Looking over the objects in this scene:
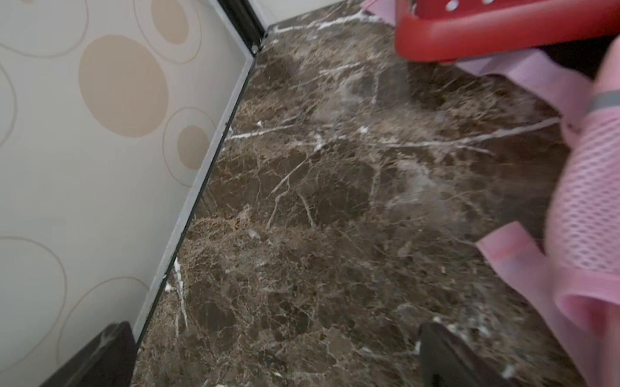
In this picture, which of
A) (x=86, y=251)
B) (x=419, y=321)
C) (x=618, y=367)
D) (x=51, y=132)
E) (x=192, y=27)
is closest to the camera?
(x=618, y=367)

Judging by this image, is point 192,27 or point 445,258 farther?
point 192,27

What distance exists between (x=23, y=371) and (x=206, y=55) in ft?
1.275

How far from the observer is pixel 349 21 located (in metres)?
0.358

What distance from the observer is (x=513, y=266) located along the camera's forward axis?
0.605 ft

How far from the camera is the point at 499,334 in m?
0.176

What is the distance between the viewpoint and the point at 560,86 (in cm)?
20.0

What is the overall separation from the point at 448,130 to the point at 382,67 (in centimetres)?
10.2

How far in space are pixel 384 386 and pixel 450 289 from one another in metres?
0.065

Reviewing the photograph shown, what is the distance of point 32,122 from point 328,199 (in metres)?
0.268

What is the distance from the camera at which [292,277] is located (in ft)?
0.770

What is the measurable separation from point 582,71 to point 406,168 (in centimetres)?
12.1

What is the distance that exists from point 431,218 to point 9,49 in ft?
1.179

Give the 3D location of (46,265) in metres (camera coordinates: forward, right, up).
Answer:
(0.244, -0.238, -0.061)

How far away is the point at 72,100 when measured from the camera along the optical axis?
25.7 centimetres

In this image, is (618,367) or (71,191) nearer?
(618,367)

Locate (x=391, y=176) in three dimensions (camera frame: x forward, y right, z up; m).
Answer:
(0.242, 0.062, 0.014)

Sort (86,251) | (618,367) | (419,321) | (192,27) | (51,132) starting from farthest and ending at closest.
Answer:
(192,27)
(86,251)
(51,132)
(419,321)
(618,367)

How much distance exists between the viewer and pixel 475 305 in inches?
7.31

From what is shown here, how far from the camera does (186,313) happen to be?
10.03 inches

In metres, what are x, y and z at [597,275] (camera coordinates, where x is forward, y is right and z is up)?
(0.134, 0.112, -0.029)

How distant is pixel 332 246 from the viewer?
234 millimetres

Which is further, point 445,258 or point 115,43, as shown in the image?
point 115,43
